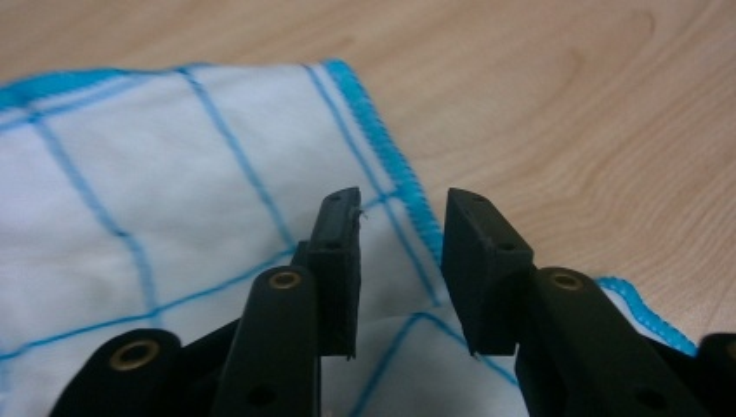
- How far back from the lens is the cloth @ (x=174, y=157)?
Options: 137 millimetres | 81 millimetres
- 137 millimetres
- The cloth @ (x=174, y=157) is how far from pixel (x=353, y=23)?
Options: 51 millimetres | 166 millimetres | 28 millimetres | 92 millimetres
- 92 millimetres
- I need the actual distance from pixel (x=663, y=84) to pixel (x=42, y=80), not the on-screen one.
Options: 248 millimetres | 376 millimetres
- 248 millimetres
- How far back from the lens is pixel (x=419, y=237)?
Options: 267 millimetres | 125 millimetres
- 125 millimetres
